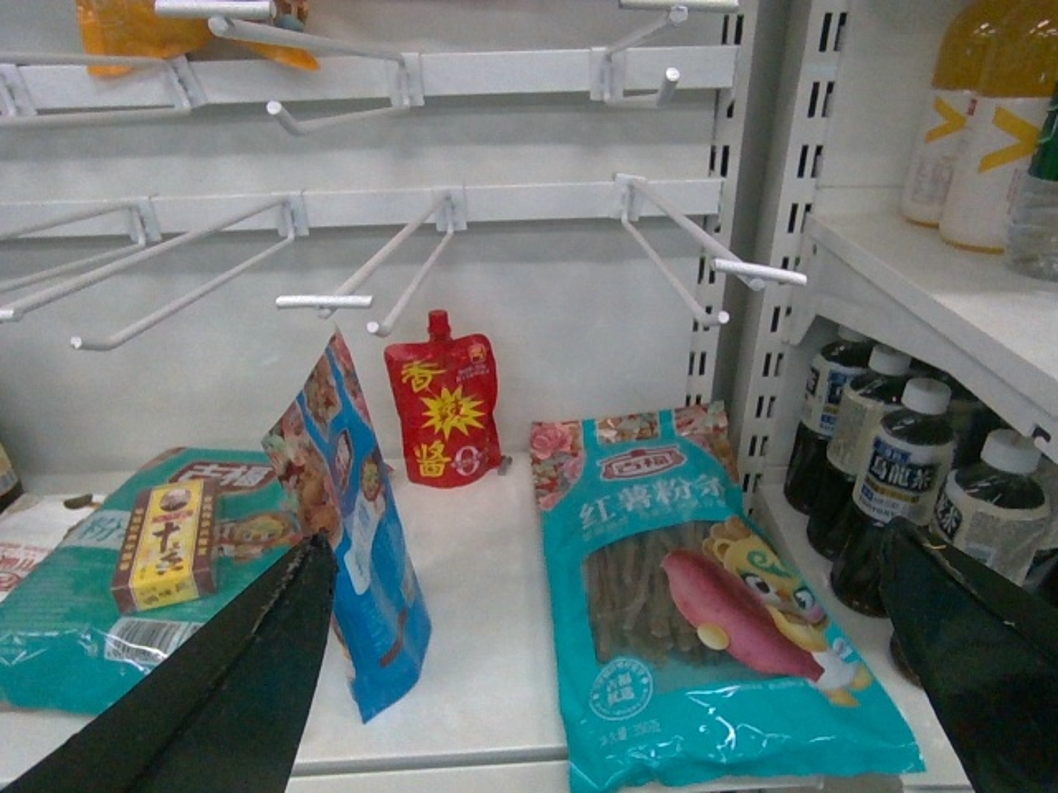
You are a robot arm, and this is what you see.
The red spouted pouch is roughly 9.4 centimetres across.
